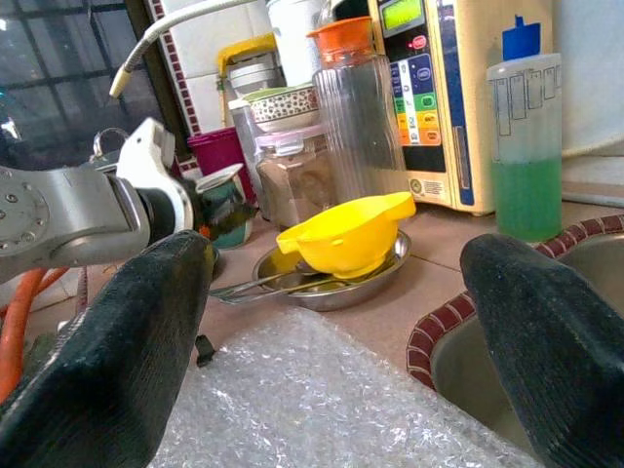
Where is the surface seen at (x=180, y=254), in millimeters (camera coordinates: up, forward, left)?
(-6, 82, 28)

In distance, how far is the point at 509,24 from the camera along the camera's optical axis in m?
0.381

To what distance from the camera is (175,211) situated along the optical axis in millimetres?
271

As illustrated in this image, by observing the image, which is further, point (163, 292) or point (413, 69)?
point (413, 69)

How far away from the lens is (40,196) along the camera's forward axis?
0.656 ft

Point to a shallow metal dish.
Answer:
(337,282)

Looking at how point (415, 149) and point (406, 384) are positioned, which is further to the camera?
point (415, 149)

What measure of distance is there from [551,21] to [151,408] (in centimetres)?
53.0

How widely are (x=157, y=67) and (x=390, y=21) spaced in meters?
0.643

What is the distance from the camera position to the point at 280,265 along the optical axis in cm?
41.5

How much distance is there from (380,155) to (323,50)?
14.0cm

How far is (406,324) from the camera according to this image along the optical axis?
304 millimetres

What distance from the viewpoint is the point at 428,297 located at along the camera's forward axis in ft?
1.091

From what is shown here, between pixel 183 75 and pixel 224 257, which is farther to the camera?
pixel 183 75

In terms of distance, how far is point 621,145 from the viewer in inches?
17.44

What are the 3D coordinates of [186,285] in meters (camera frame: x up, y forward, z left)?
(-0.012, 0.081, 0.027)

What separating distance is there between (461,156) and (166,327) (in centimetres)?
40.2

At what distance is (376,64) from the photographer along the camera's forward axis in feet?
1.454
